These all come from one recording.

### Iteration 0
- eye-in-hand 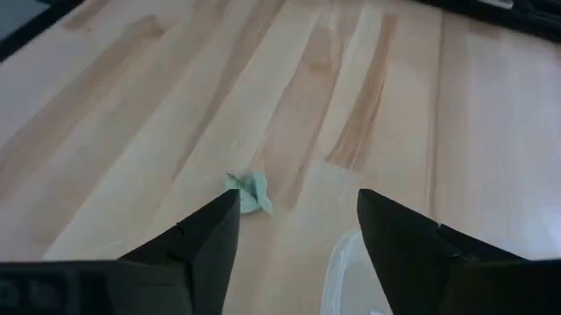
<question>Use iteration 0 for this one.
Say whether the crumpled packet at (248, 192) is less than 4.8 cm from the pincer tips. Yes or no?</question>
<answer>no</answer>

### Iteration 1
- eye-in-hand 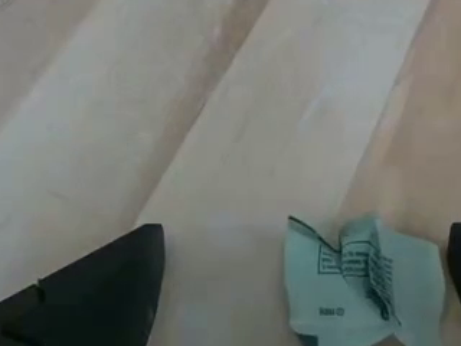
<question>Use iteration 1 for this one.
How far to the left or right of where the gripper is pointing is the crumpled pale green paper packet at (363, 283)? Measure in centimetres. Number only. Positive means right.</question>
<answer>+0.8</answer>

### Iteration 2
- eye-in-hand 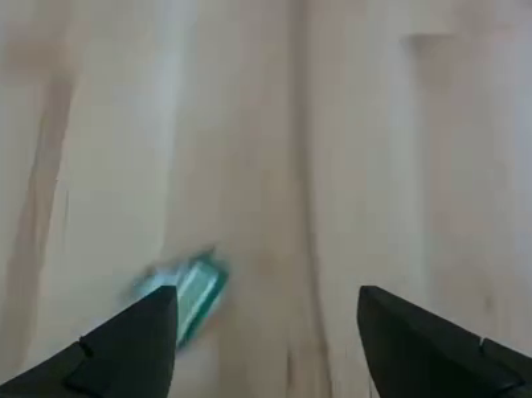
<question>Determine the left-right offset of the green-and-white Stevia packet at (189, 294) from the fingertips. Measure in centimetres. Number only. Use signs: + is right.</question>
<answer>-2.5</answer>
